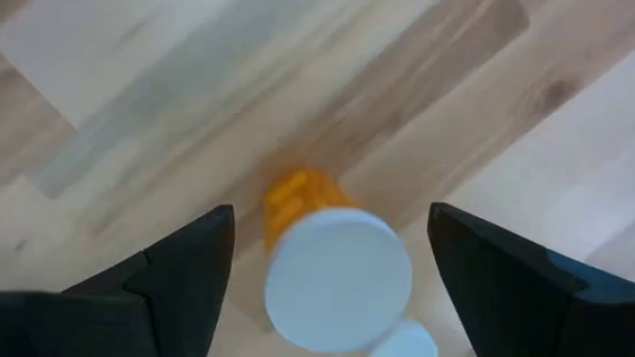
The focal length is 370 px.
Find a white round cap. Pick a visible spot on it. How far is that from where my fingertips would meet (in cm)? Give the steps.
Where the fingertips would meet: pixel (332, 221), depth ~ 11.0 cm
White round cap: pixel (338, 273), depth ~ 11.0 cm
Forward = object depth - fingertip depth = 11.0 - 11.0 = 0.0 cm
Right of the fingertips ~ 0.2 cm
Down from the fingertips ~ 1.6 cm
Total distance = sqrt(forward**2 + right**2 + down**2) = sqrt(0.0**2 + 0.2**2 + 1.6**2) = 1.6 cm
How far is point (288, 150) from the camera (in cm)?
16.1
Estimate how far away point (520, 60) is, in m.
0.168
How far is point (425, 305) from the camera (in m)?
0.194
